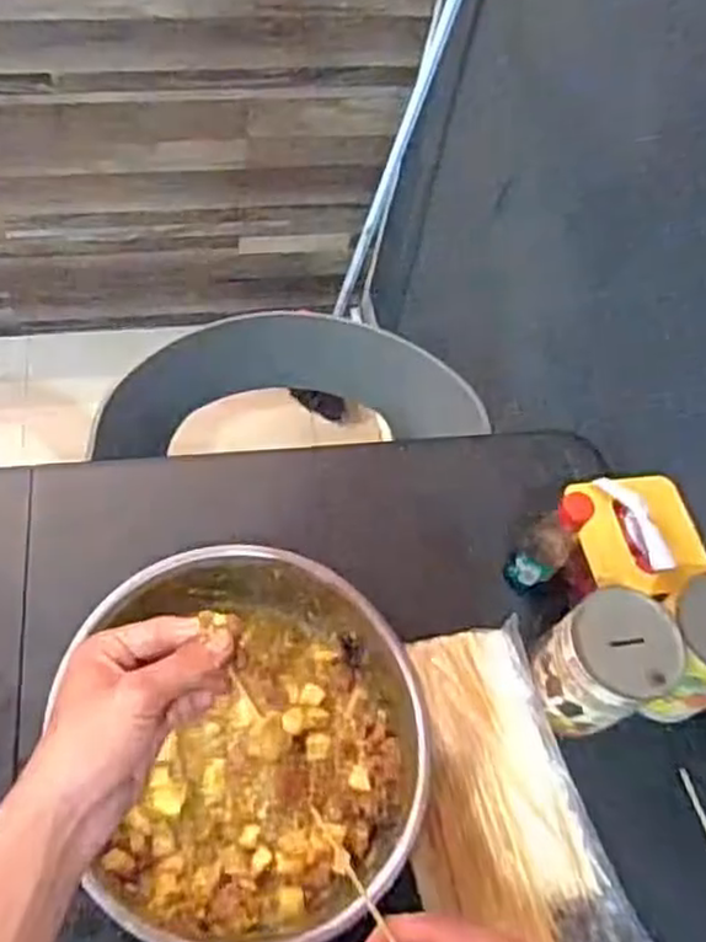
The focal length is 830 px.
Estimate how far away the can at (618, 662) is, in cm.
67.4
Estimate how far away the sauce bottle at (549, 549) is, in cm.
73.2
